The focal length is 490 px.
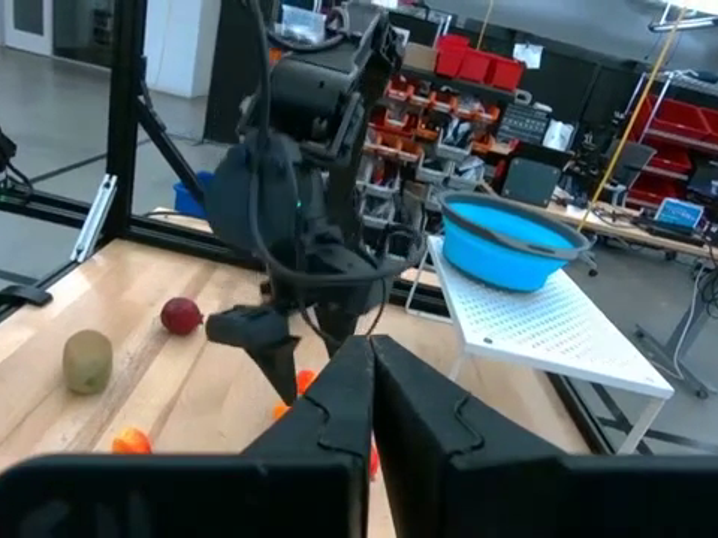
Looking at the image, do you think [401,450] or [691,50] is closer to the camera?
[401,450]

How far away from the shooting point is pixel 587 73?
13.712ft

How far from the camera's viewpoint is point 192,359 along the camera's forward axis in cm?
55.9

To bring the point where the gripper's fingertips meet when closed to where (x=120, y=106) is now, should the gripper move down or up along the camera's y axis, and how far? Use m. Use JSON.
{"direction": "up", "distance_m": 0.265}

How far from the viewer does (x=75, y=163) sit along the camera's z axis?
3.093 metres

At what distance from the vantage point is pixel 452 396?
0.246ft

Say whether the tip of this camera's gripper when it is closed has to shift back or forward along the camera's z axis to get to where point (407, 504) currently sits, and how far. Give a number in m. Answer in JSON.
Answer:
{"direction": "back", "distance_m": 0.034}

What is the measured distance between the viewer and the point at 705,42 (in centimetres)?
441.8

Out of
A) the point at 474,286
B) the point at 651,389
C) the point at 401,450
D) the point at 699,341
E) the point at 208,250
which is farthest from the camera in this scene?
the point at 699,341

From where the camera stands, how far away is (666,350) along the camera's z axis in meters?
2.990

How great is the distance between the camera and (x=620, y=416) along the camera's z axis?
7.772 ft

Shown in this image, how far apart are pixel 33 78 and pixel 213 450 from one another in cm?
566.8

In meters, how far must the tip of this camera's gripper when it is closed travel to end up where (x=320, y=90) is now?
0.292

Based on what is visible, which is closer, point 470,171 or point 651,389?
point 651,389

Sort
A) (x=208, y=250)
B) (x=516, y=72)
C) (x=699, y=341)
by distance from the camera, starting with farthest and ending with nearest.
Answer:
(x=699, y=341), (x=516, y=72), (x=208, y=250)

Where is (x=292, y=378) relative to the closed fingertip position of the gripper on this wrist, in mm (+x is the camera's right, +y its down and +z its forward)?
(-57, 72, 288)

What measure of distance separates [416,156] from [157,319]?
1865mm

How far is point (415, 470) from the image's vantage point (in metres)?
0.071

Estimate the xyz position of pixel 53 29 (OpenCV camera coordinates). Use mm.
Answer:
(-3250, -2552, 4856)

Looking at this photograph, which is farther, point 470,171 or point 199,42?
point 199,42

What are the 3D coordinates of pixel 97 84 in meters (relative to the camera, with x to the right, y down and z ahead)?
(-2.824, -1.997, 4.992)

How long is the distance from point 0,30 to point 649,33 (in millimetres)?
6347

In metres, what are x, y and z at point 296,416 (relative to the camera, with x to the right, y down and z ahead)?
(-0.009, 0.021, 0.067)

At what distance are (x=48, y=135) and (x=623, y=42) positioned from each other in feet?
15.779

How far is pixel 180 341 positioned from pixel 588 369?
17.99 inches

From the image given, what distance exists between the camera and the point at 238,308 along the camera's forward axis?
0.369 m

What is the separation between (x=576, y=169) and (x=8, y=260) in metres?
3.065
